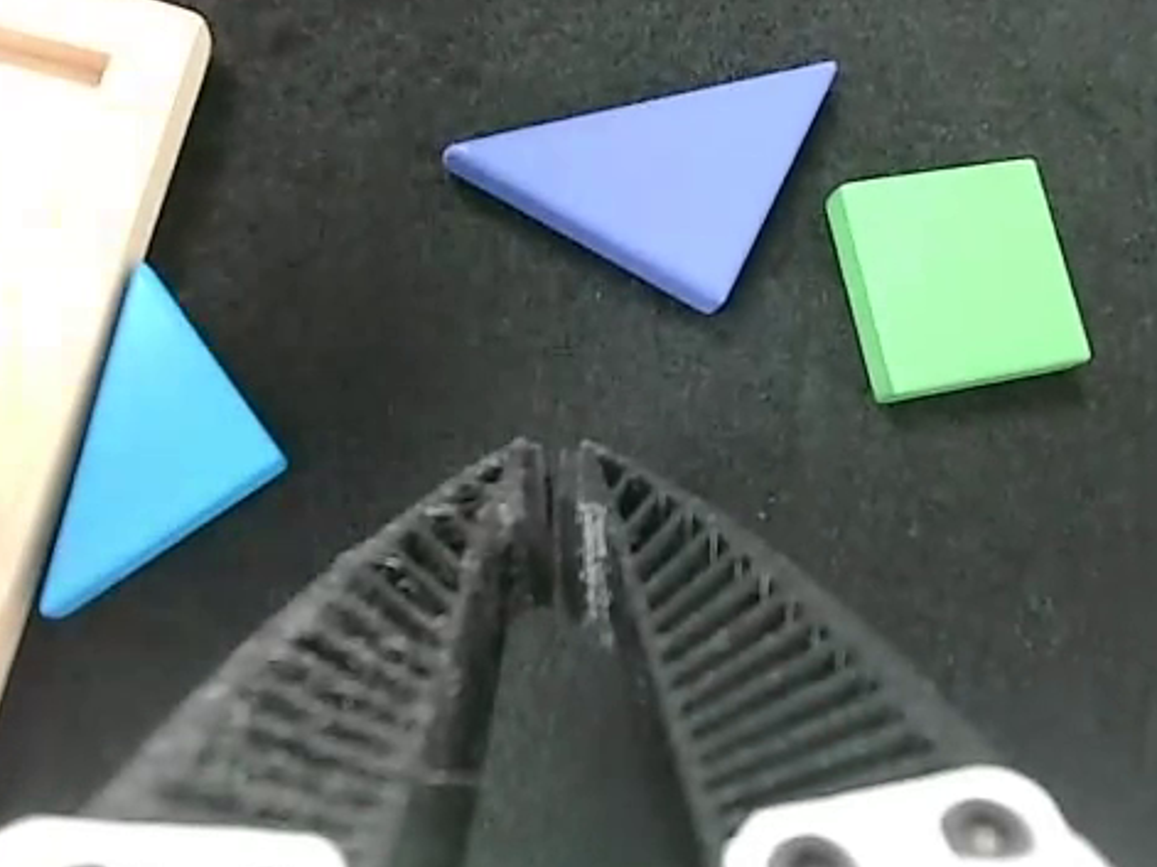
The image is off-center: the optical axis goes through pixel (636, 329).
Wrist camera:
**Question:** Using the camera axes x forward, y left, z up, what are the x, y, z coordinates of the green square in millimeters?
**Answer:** (177, -51, 8)

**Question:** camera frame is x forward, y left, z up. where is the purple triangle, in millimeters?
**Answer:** (173, -4, 24)

